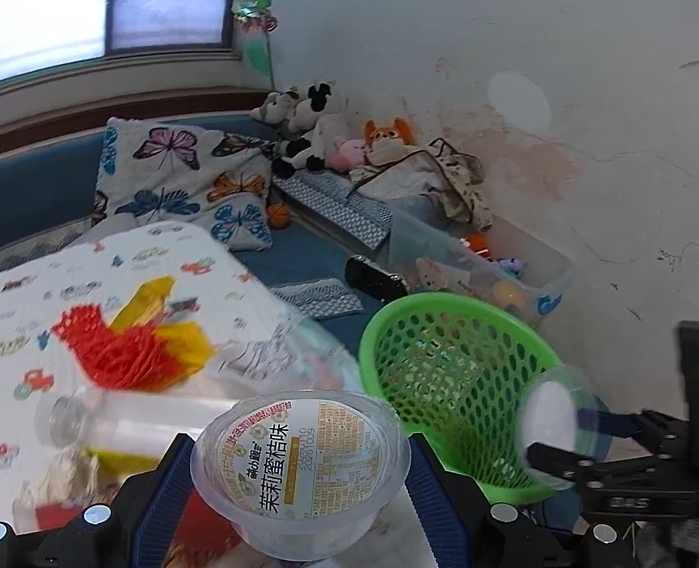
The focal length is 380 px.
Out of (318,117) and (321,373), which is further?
(318,117)

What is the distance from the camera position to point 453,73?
0.97 meters

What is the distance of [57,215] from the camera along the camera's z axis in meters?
0.92

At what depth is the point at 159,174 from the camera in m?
1.02

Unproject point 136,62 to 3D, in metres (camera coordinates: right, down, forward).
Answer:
(-0.974, -1.150, 1.420)

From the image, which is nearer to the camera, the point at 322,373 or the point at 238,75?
the point at 322,373

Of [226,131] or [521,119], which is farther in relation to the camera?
[226,131]

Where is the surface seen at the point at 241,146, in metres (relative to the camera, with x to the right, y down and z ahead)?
(-0.352, -0.482, 1.204)

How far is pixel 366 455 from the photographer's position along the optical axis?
3.91 inches

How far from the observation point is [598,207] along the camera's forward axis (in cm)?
77.4

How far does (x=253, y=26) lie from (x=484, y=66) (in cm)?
89.1

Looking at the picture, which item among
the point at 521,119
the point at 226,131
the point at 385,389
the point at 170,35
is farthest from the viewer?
the point at 170,35

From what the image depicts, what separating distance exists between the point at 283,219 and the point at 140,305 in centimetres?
101.0

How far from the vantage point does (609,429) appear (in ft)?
0.80

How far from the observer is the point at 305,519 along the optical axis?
0.08m

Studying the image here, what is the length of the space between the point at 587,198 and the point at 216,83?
181.5 cm

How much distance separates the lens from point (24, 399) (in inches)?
9.08

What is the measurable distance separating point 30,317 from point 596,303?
111.9 cm

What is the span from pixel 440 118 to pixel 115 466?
115.7 cm

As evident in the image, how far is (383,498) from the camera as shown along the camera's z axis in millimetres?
89

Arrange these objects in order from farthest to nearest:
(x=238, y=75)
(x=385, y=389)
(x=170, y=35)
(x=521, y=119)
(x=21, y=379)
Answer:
(x=238, y=75) > (x=170, y=35) > (x=521, y=119) > (x=385, y=389) > (x=21, y=379)

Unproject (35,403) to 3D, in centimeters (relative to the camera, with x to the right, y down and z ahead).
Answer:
(-27.0, 9.4, 23.1)

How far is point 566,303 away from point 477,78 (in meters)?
0.66
